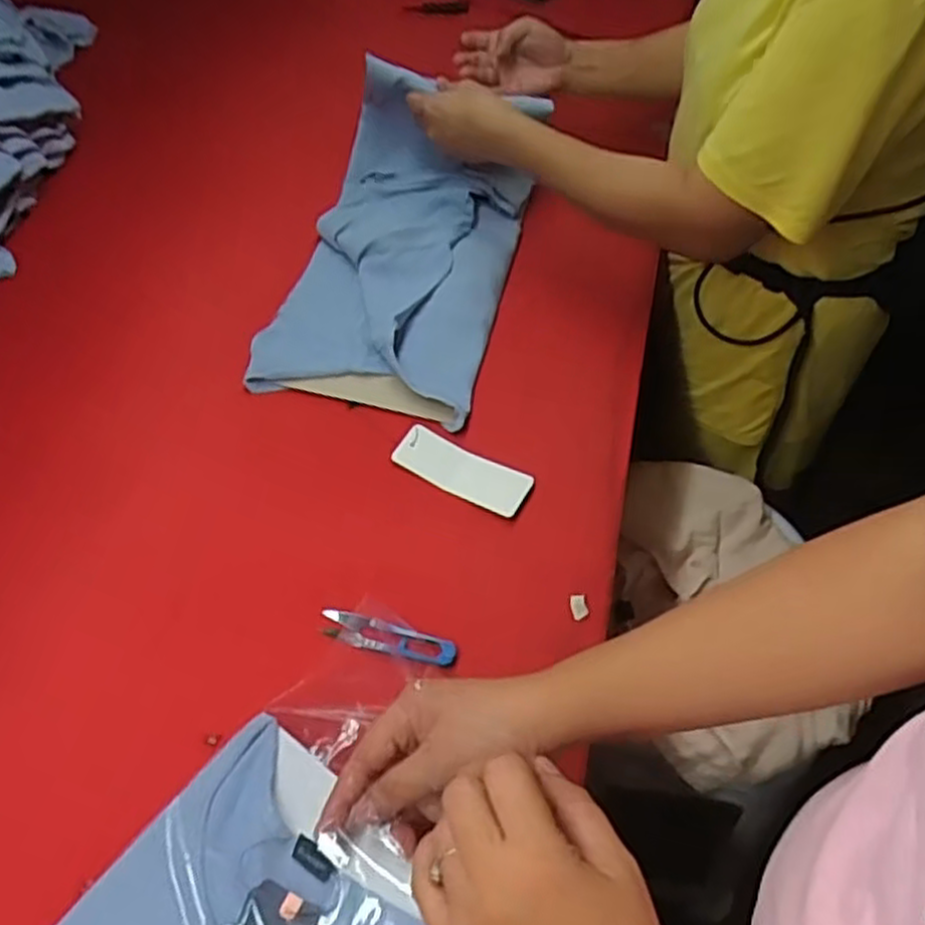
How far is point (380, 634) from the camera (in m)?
0.569
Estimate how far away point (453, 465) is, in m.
0.661
